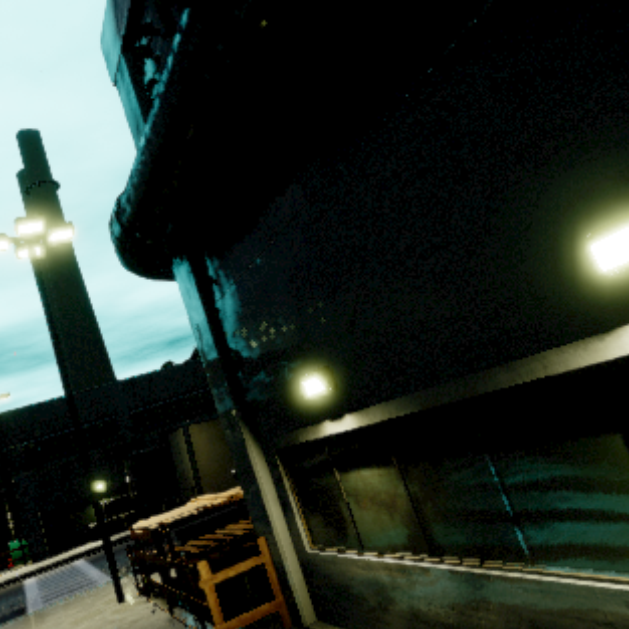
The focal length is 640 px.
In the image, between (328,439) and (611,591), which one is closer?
(611,591)

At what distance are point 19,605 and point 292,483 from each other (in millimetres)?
18925

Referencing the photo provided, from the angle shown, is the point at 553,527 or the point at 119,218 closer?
the point at 553,527

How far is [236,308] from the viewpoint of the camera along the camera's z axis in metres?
9.79

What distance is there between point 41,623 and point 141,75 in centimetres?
1391

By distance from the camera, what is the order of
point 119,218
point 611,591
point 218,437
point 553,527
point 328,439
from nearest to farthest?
point 611,591 → point 553,527 → point 328,439 → point 119,218 → point 218,437

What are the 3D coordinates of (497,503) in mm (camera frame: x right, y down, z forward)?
(1545, 1624, 5920)

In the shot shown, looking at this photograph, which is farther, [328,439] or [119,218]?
[119,218]

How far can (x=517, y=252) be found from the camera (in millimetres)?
4829

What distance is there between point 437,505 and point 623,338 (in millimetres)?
3078

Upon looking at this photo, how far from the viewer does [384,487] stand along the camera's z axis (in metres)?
7.50

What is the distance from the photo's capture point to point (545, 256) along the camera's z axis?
4629 millimetres

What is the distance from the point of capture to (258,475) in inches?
397

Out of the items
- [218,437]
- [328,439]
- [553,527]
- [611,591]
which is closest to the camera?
[611,591]

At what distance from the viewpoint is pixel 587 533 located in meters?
5.13

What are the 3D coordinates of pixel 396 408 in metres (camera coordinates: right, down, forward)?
(0.78, 0.93, 6.67)

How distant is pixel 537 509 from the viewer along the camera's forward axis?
5.52 meters

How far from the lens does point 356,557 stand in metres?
8.26

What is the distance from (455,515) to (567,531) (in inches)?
53.7

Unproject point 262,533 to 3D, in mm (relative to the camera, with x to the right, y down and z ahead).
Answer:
(-900, 3459, 10448)

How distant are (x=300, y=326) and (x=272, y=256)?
1000 millimetres

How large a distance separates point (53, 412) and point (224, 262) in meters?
41.3

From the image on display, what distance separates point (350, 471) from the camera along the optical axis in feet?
26.6
